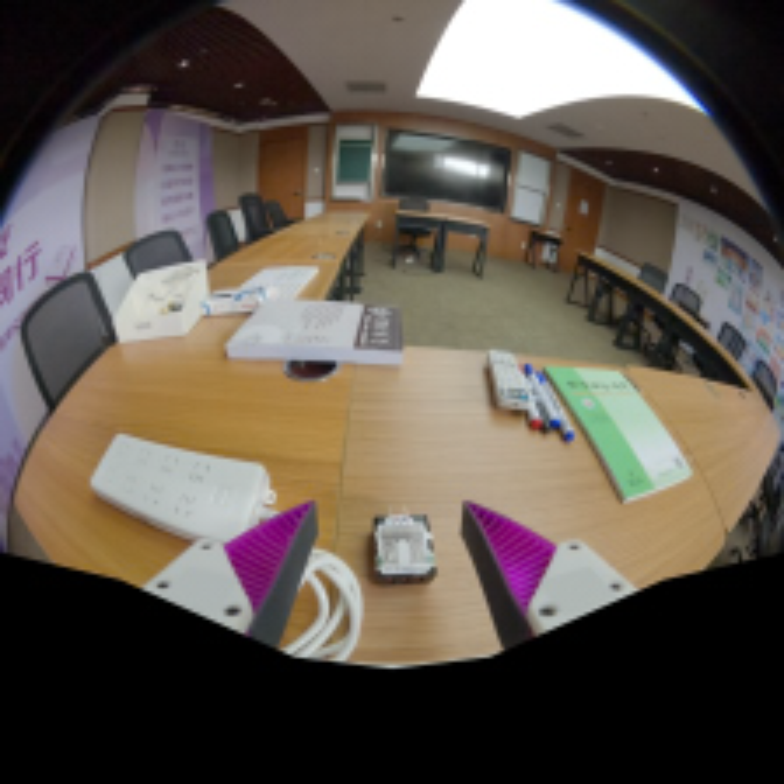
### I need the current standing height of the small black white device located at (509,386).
~2.6 centimetres

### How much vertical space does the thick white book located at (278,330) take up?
~2.7 centimetres

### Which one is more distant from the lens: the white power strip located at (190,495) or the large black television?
the large black television

